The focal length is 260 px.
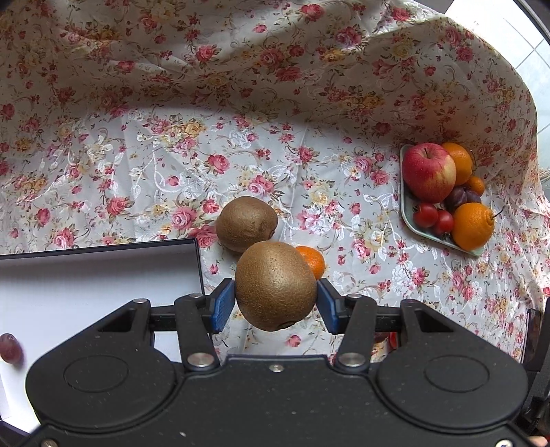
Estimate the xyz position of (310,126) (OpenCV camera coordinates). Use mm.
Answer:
(44, -128, 319)

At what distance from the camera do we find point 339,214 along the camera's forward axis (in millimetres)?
281

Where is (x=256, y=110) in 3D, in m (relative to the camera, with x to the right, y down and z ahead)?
(-0.028, -0.149, 0.312)

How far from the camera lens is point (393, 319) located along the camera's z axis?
0.297 feet

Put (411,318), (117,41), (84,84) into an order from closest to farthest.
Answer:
(411,318) → (117,41) → (84,84)

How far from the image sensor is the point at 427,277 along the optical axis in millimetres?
278

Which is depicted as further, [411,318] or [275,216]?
[275,216]

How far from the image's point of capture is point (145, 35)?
0.700 feet

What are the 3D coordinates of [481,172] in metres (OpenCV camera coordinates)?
(0.355, -0.090, 0.336)

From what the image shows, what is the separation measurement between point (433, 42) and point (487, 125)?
158mm

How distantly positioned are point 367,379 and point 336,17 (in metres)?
0.306

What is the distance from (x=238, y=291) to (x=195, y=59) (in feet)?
0.851

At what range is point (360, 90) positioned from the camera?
0.275 meters

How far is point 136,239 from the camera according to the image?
228 mm

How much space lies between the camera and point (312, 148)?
0.305 metres

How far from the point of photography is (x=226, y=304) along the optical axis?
11.7 centimetres

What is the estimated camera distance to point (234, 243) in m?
0.221

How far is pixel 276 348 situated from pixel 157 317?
0.161 meters

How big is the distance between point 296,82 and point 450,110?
215mm

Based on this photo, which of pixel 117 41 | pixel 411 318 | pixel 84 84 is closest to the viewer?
pixel 411 318

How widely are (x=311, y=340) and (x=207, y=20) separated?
0.365 m

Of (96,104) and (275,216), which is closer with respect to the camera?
(275,216)

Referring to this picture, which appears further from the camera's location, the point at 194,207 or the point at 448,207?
the point at 448,207
